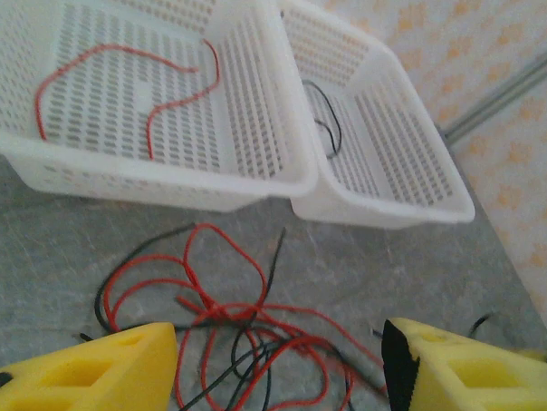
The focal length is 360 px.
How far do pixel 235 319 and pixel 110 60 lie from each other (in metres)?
0.312

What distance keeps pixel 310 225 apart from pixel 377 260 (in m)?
0.111

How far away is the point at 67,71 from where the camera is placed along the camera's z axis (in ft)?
1.171

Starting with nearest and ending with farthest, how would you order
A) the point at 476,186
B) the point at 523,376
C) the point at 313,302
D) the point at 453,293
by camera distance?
the point at 523,376 < the point at 313,302 < the point at 453,293 < the point at 476,186

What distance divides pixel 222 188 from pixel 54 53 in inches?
9.97

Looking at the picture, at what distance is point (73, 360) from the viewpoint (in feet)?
0.236

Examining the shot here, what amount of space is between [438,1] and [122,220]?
581 millimetres

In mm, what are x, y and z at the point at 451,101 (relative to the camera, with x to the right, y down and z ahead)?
(395, -231, 786)

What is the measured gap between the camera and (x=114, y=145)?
0.344 meters

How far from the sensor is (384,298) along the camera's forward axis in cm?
44.7

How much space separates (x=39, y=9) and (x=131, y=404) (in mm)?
404

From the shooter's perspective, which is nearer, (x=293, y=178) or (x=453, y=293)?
(x=293, y=178)

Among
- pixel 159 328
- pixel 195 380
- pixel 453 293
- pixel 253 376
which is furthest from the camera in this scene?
pixel 453 293

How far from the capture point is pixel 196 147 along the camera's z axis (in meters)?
0.398

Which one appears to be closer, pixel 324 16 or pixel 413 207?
pixel 413 207

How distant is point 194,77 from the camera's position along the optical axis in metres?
0.455

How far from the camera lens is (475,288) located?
1.875ft

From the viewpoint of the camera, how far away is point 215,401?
11.16 inches

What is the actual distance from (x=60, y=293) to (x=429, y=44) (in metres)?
0.681

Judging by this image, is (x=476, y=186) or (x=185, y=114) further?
(x=476, y=186)

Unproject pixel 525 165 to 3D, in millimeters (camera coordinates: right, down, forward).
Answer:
(531, -84, 743)

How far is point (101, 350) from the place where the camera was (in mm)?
74

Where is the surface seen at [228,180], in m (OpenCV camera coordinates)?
(-0.033, -0.019, 0.266)
